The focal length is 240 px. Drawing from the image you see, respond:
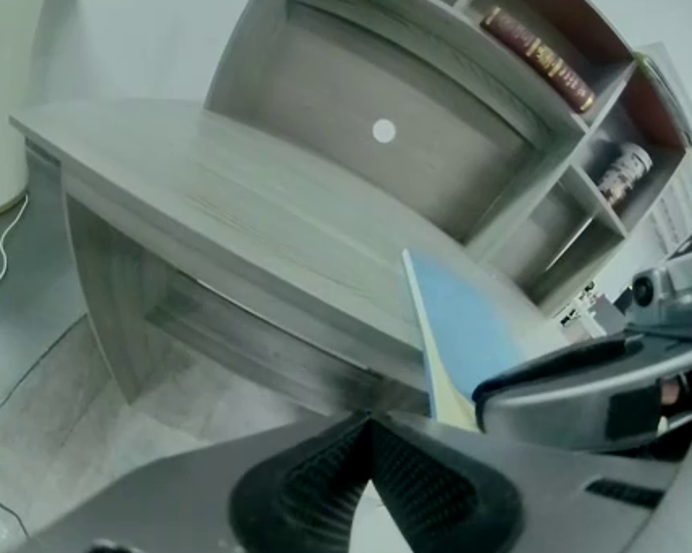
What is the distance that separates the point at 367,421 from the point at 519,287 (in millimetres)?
671

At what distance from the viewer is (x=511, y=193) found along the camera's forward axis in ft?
1.44

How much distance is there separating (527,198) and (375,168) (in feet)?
1.05

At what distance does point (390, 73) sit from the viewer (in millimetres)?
413

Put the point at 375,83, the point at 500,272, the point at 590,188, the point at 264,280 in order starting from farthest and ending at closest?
1. the point at 500,272
2. the point at 375,83
3. the point at 590,188
4. the point at 264,280

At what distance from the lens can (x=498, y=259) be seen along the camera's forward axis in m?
0.56

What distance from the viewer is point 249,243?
156 millimetres

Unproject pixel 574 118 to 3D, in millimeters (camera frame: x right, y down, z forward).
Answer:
(374, -277, 271)

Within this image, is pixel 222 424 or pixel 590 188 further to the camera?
pixel 222 424

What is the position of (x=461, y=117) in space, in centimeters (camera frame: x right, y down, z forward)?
(23.1, -33.6, 42.7)

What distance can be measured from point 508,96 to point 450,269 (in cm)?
39.4

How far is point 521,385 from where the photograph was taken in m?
0.08

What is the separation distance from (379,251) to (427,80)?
424 millimetres

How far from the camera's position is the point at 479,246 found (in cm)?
46.7

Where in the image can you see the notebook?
(461, 324)

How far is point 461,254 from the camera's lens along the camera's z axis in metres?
0.45

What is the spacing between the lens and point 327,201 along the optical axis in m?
0.29

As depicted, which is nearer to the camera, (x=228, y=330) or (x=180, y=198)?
(x=180, y=198)
